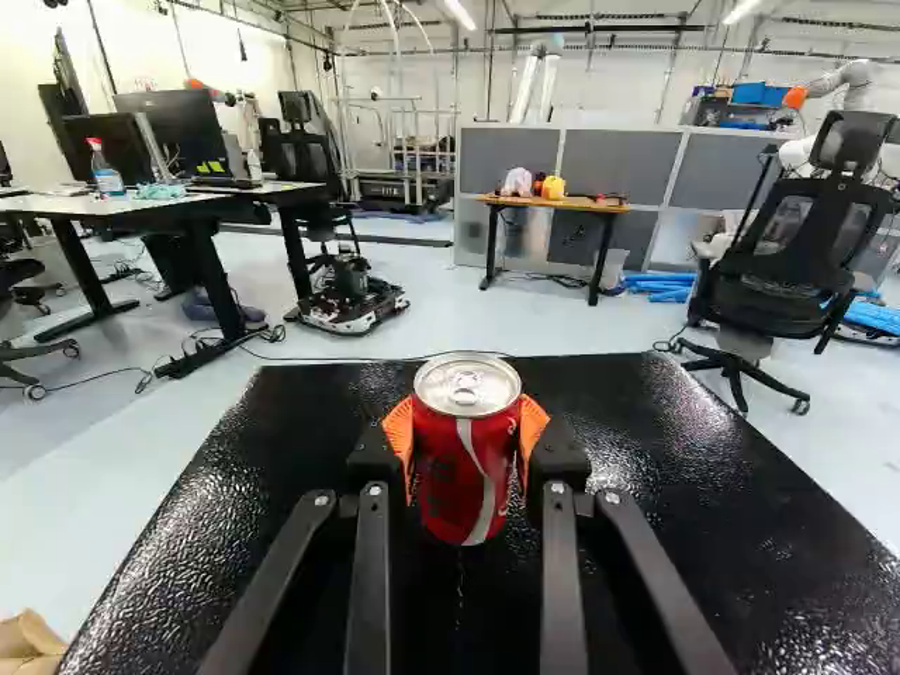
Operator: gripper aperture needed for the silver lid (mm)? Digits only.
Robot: 53
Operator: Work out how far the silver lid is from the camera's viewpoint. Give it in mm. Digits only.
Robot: 164
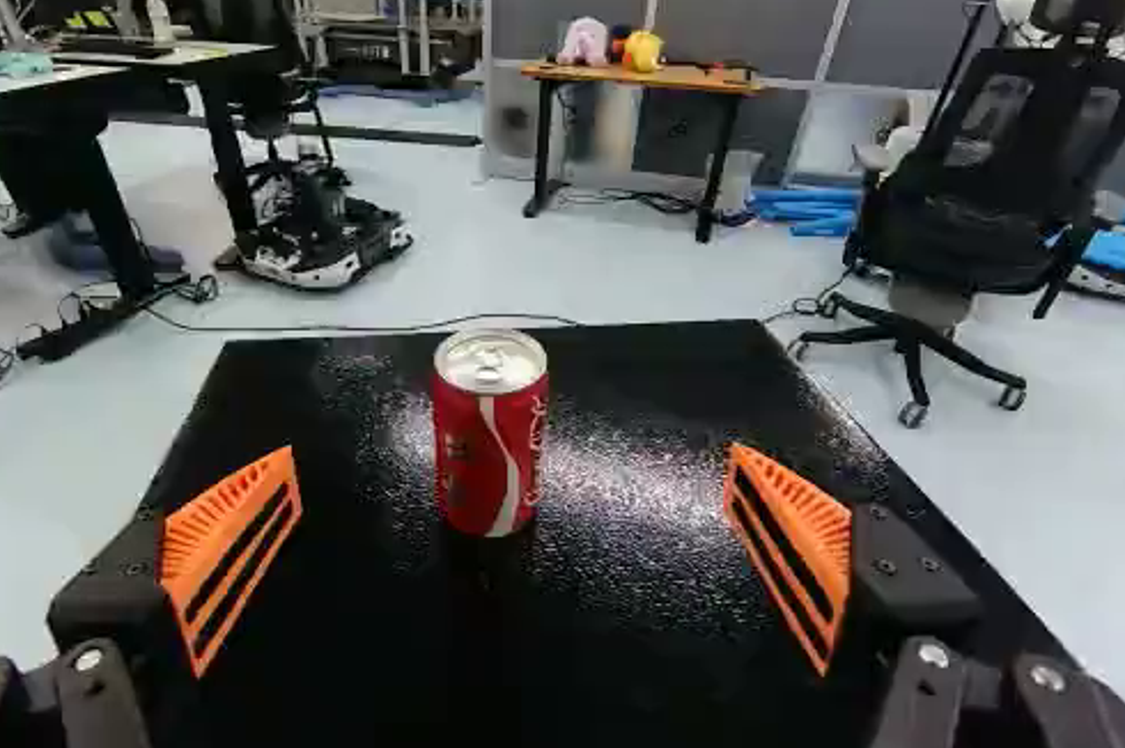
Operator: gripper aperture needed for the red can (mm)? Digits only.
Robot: 52
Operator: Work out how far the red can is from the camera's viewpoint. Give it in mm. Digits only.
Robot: 251
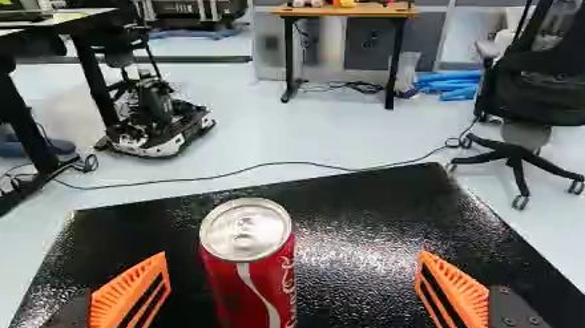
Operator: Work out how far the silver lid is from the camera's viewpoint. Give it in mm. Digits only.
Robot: 183
